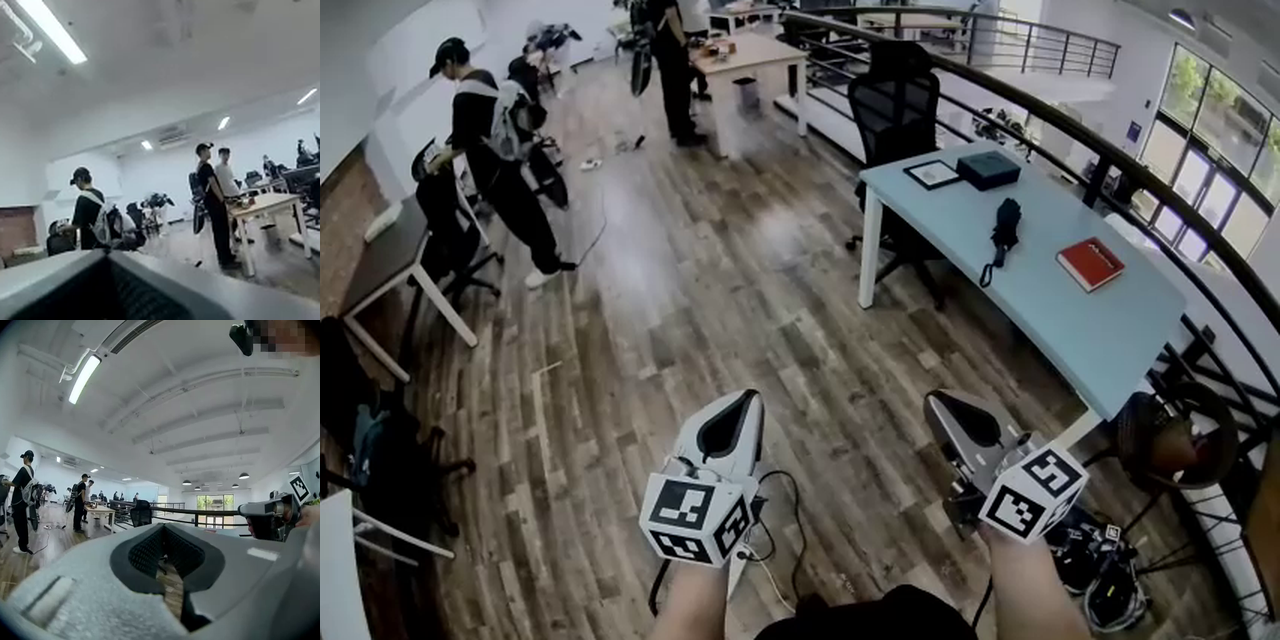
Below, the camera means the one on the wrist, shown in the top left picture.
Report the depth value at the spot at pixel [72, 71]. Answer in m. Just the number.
3.364
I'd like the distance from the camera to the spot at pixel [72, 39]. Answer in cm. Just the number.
210.4
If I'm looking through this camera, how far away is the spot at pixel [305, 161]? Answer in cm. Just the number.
523.4
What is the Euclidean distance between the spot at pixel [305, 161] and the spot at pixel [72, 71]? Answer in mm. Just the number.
5289
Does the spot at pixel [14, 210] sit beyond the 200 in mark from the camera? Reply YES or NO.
NO.
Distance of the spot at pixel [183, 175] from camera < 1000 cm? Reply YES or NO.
YES.
